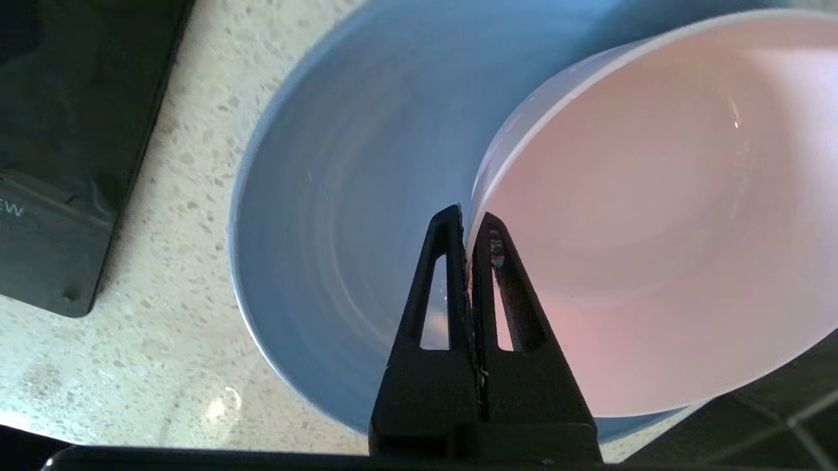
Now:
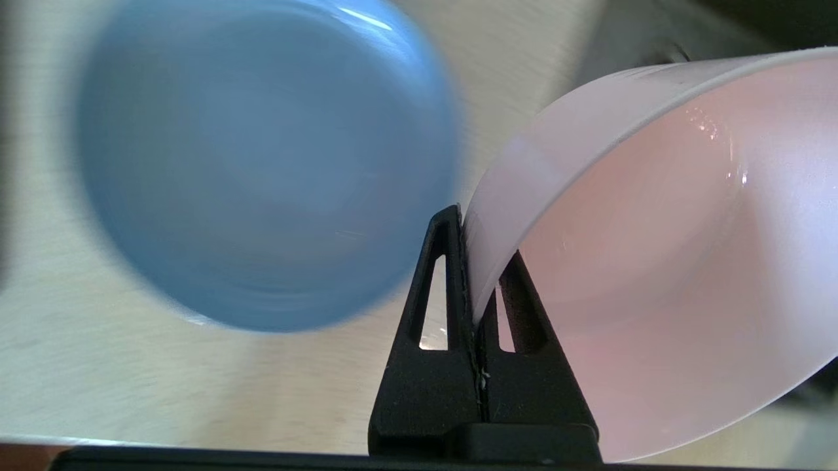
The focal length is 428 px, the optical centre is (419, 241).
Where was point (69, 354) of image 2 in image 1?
[163, 368]
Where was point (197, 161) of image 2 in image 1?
[406, 196]
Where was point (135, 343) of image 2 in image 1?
[241, 374]
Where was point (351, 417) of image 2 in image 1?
out of view
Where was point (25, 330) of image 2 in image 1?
[121, 333]
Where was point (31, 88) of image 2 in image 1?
[213, 39]
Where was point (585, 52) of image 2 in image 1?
out of view
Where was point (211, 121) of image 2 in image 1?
[448, 148]
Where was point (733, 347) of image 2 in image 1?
out of view
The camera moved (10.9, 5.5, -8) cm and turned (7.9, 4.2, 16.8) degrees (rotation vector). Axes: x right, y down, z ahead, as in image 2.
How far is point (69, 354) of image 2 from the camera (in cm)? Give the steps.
Match in image 1: (163, 368)
Lens distortion: small
With the camera's turn undone = (163, 368) rotated by (-7.9, -4.2, -16.8) degrees = (163, 526)
Disparity in y = 526 − 354 = 172 px
Pixels from centre = 526 − 241 = 285 px
Depth = (focal length × move down − pixels from centre × move ahead) / disparity = (428 × 5.5 − 285 × (-8)) / 172 = (2354 − (-2280)) / 172 = 4634 / 172 = 26.9 cm
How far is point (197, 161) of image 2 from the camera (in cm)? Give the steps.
Match in image 1: (406, 196)
Lens distortion: small
With the camera's turn undone = (406, 196) rotated by (-7.9, -4.2, -16.8) degrees = (371, 265)
Disparity in x = 371 − 197 = 174 px
Pixels from centre = 371 − 419 = -48 px
Depth = (focal length × move right − pixels from centre × move ahead) / disparity = (428 × 10.9 − (-48) × (-8)) / 174 = (4665.2 − 384) / 174 = 4281.2 / 174 = 24.6 cm
